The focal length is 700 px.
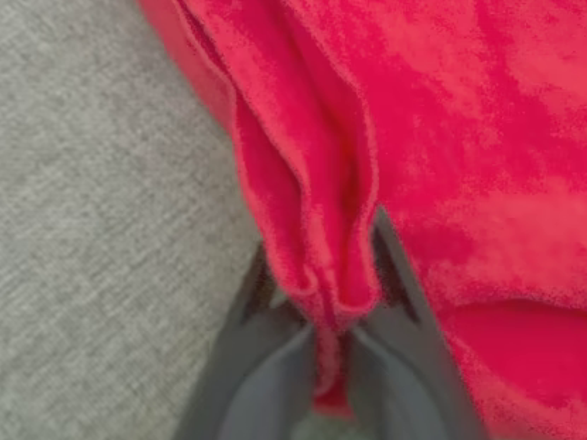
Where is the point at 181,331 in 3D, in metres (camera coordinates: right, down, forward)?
(-0.017, 0.017, 0.105)

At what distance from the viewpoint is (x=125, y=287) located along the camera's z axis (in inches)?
4.20

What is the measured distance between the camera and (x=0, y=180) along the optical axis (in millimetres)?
113

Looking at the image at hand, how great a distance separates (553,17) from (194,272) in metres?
0.083

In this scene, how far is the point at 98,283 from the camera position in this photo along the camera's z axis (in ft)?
0.351

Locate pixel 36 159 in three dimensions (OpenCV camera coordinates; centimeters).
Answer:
(-4.3, -1.0, 11.4)

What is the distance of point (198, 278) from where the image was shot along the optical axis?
10.8cm

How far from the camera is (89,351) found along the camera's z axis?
10.3 cm

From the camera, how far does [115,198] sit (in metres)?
0.112

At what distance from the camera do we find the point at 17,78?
4.74 inches

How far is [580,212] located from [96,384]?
80 mm

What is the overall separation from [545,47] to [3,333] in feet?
0.344

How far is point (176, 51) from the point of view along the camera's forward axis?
0.120 meters

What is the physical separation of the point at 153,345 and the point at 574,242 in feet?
0.218

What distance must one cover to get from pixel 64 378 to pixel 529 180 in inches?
3.15

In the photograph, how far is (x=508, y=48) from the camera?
12.6 cm

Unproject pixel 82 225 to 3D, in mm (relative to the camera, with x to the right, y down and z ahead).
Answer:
(-33, 1, 110)
